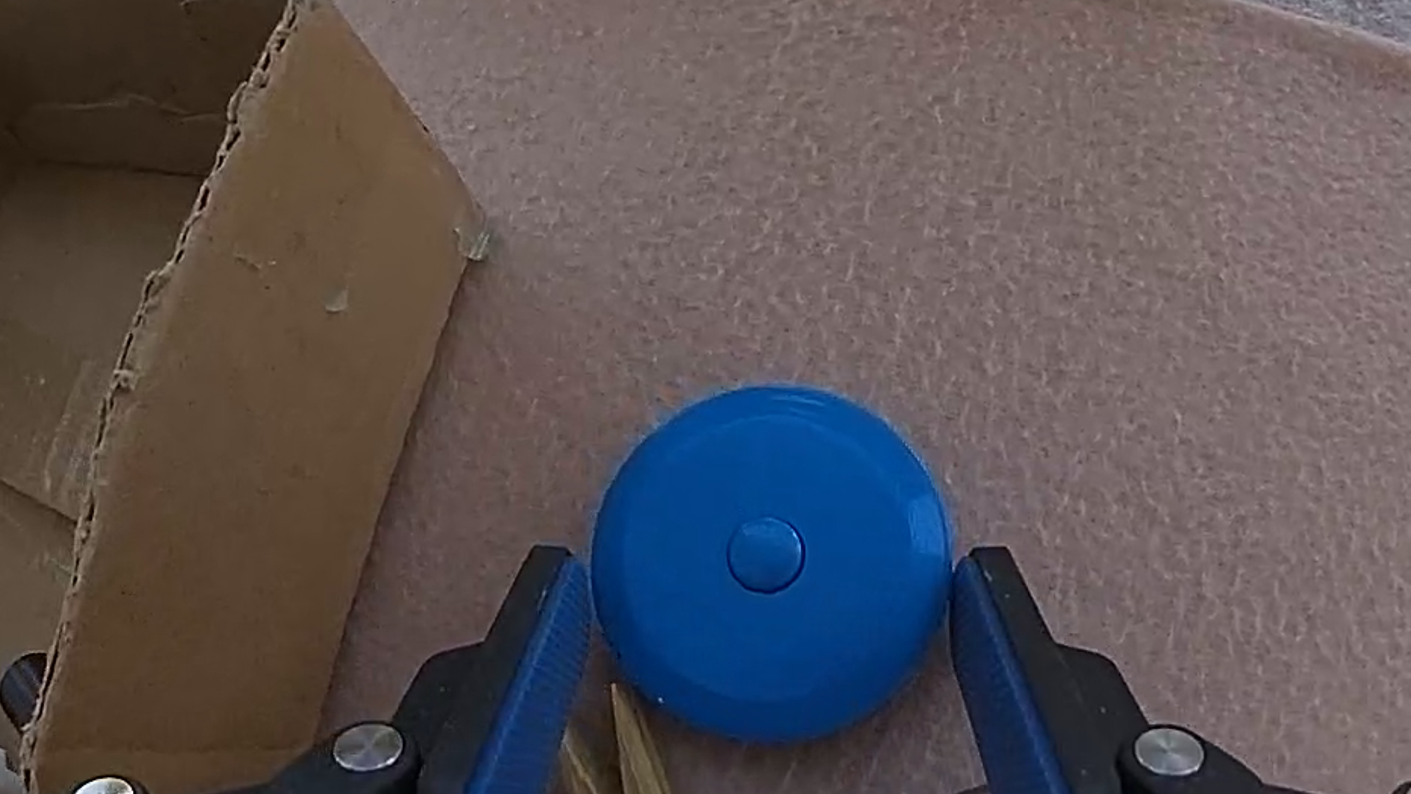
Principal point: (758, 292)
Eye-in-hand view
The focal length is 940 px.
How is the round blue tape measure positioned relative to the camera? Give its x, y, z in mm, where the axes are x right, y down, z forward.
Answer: 1, 28, 117
